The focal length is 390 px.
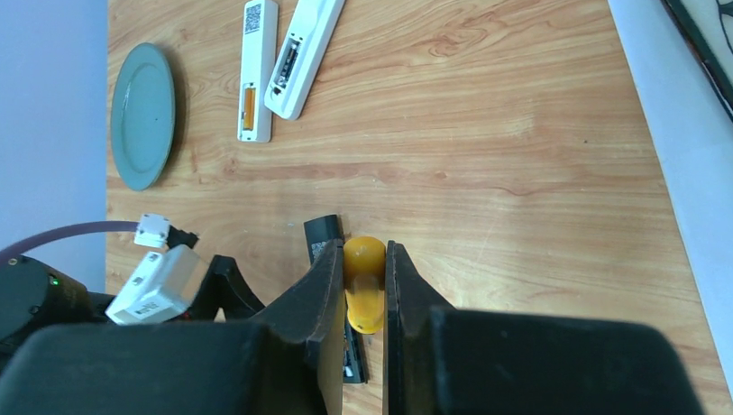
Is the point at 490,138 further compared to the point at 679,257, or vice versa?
the point at 490,138

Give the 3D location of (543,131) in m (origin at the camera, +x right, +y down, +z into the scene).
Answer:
(0.115, -0.050, 0.251)

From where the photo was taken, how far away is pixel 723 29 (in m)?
0.183

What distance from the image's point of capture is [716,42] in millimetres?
183

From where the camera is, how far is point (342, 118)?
35.6 cm

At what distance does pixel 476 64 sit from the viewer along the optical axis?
10.96 inches

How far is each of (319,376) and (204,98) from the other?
0.514m

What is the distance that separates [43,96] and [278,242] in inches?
23.39

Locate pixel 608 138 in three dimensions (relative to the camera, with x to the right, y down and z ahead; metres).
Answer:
(0.144, -0.041, 0.229)

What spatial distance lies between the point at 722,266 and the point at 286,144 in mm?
351

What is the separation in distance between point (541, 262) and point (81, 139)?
82.0cm

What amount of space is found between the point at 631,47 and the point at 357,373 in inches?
12.08

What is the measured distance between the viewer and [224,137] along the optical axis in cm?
47.4

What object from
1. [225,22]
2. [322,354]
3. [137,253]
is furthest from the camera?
[137,253]

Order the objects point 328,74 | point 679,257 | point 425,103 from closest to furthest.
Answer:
point 679,257 → point 425,103 → point 328,74

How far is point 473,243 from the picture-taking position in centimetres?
28.1

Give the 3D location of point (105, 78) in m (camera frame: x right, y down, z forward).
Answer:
(-0.511, -0.253, 0.742)

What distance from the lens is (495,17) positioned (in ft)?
0.884

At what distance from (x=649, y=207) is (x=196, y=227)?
0.490m

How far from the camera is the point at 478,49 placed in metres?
0.277

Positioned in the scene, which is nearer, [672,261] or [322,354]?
[322,354]

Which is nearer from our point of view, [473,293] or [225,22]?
[473,293]

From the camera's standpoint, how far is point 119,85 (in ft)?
2.034
